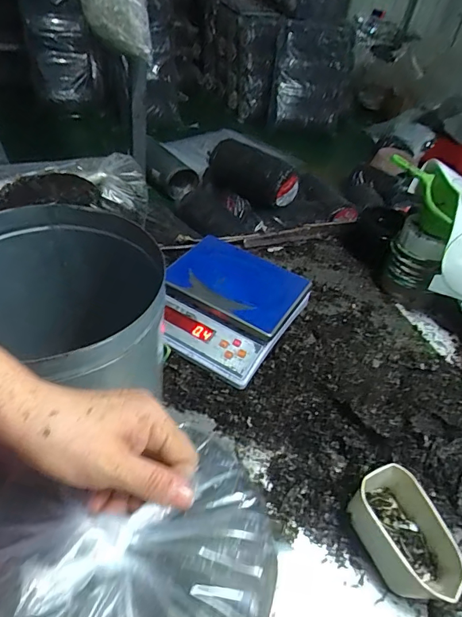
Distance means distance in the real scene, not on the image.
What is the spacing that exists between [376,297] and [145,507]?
914 mm

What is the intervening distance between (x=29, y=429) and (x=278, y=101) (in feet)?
8.849

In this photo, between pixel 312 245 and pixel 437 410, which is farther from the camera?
pixel 312 245

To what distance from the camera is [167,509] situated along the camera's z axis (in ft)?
0.951

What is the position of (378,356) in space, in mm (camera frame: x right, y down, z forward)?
(319, 103, 958)

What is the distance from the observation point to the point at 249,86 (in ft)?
8.694

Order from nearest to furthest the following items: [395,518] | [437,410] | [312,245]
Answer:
[395,518] → [437,410] → [312,245]

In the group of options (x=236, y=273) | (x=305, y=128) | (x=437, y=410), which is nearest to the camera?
(x=437, y=410)

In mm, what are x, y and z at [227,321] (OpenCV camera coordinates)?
(-7, 26, 885)

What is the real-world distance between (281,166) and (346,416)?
51.15 inches

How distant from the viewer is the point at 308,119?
2579 millimetres

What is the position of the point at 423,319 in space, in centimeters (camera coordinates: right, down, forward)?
(44.9, 2.6, 104.0)

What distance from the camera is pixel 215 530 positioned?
286 mm

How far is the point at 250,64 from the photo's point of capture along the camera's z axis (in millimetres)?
2564

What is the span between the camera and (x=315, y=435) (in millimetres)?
798

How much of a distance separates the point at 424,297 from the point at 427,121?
5.367 ft

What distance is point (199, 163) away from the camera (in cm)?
246.1

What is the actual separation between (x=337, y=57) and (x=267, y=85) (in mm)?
533

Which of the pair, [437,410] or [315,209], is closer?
[437,410]

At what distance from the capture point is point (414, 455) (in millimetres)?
780

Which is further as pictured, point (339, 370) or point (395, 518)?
point (339, 370)

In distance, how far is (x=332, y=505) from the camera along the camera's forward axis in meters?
0.716

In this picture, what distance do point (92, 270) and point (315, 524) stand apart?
51.8 cm
